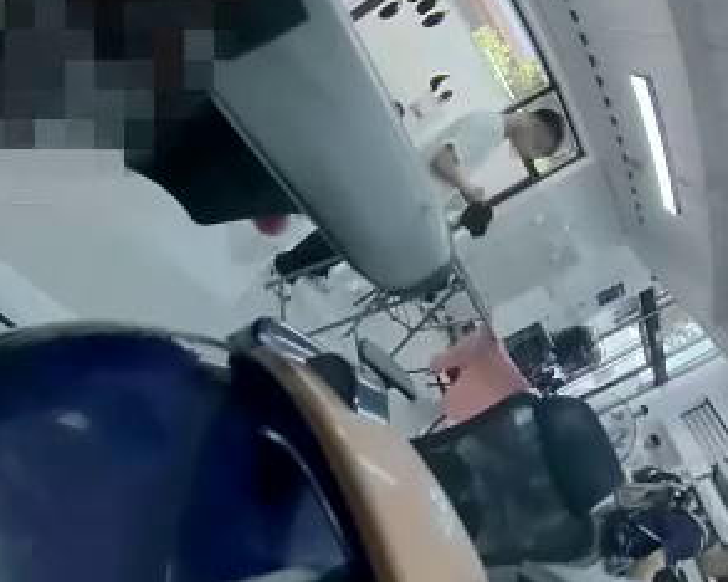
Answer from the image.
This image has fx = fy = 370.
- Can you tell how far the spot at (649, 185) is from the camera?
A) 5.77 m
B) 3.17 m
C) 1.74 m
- B
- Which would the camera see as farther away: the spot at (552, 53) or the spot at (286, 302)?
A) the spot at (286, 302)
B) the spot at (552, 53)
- B
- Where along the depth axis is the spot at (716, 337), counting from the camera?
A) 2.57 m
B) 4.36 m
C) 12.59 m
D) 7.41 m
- A
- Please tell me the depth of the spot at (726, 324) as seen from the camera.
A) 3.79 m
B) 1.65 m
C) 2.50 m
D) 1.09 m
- C
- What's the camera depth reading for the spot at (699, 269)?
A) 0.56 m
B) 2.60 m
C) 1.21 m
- B
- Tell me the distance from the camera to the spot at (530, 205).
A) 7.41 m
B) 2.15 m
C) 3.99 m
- C
